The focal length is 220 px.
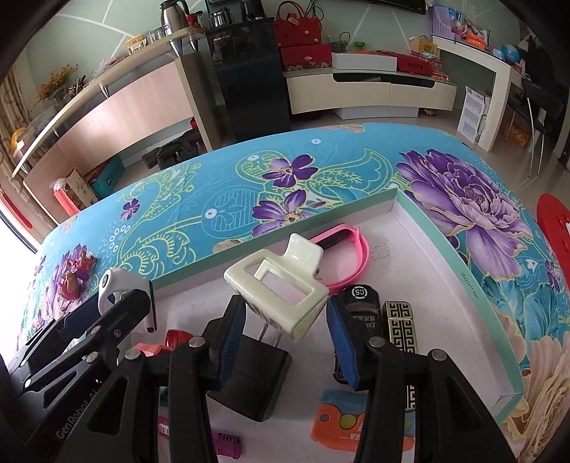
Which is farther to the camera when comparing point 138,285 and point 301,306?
point 138,285

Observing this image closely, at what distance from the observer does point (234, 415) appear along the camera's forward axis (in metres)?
0.12

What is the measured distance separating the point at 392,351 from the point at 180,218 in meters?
0.26

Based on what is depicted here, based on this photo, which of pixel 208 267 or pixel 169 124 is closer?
pixel 208 267

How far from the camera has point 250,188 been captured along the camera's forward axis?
0.839 ft

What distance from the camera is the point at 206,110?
2.796ft

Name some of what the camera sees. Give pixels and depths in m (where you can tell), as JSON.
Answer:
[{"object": "black plug adapter", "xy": [254, 378], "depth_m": 0.117}, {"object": "patterned lighter", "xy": [401, 331], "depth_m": 0.122}, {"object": "black toy car", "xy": [359, 310], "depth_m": 0.134}, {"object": "orange card", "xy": [345, 421], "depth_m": 0.096}, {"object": "box", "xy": [429, 285], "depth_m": 0.157}, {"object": "pink band", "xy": [342, 256]}]

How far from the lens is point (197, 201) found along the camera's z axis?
256 millimetres

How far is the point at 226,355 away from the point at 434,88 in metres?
1.79

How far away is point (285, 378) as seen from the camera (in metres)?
0.14

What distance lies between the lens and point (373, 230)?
0.645ft

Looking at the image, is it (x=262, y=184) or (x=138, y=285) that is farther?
(x=262, y=184)

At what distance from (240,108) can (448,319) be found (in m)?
1.21

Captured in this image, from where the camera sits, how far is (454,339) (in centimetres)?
12.4

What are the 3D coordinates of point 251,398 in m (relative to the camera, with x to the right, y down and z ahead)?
(-0.020, 0.093, 0.108)

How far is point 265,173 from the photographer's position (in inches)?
10.46

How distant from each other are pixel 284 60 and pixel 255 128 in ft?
1.56

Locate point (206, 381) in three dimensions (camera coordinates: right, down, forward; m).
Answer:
(-0.028, 0.049, 0.063)
